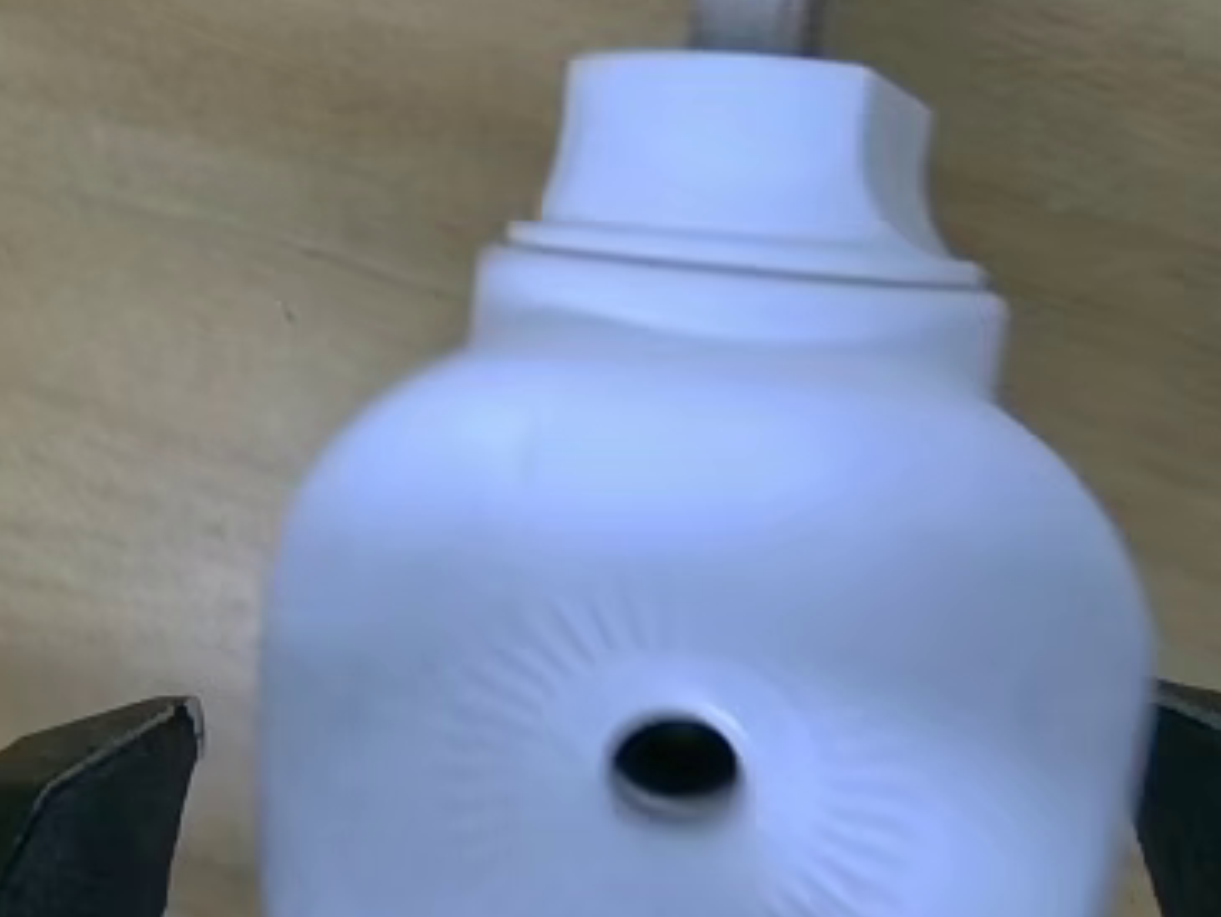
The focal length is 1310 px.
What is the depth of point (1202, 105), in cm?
11.0
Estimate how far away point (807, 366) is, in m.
0.079
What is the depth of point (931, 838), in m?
0.077
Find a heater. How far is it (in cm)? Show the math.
Location: (710, 901)
Edges: (366, 413), (1133, 570)
Size in the image = sqrt((1133 - 366)^2 + (570 - 413)^2) = 783 px
Actual size ≈ 4.8 cm
Distance = focal length * actual size / size in the image = 1310 * 4.8 / 783 = 8.0 cm
